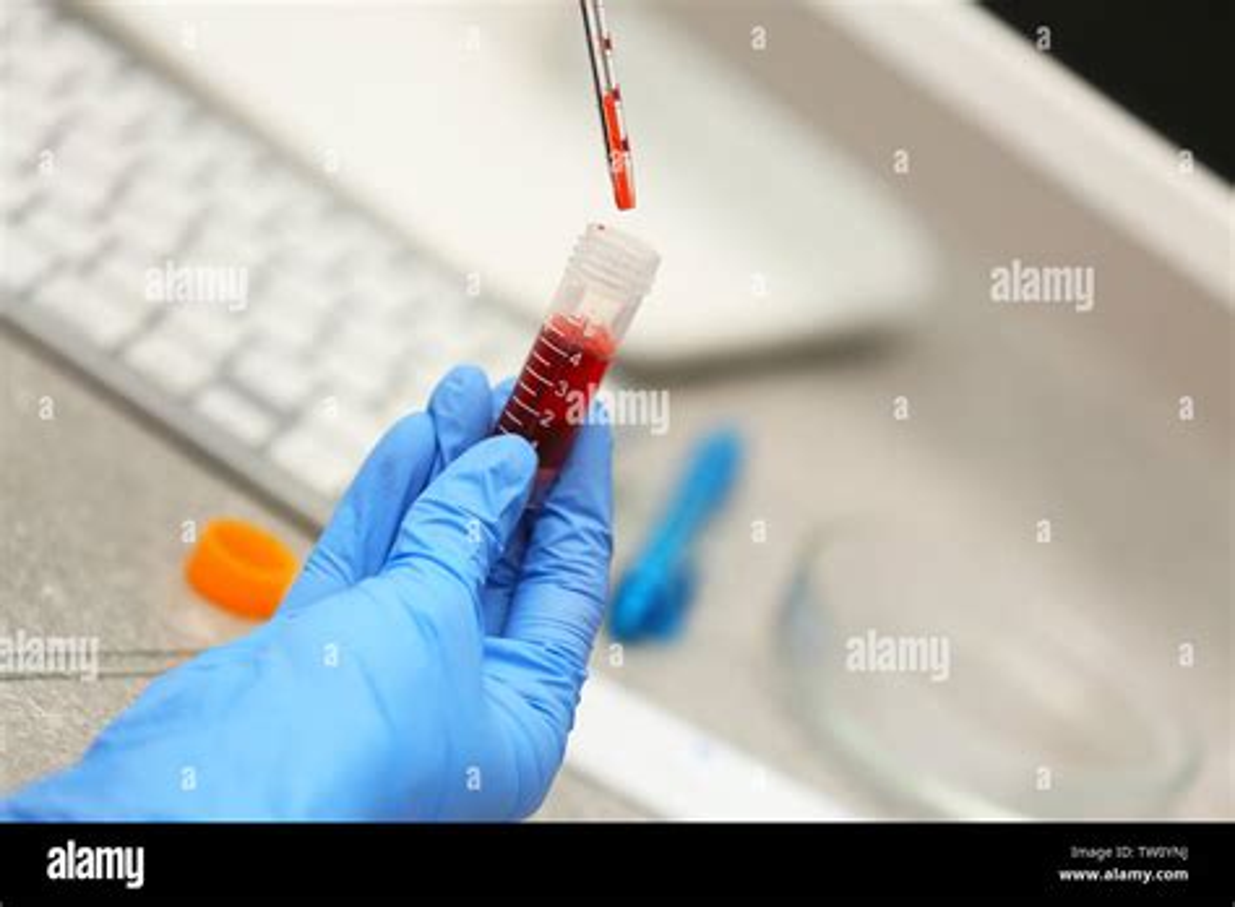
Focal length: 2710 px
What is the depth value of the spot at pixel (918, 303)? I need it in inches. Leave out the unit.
28.3
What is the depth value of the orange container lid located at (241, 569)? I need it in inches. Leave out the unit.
22.4
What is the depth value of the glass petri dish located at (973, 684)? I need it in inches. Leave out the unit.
25.6
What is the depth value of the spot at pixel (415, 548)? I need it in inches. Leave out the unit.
20.6
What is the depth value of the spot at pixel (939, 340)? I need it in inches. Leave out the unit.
28.4
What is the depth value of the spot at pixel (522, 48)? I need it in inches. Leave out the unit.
29.1
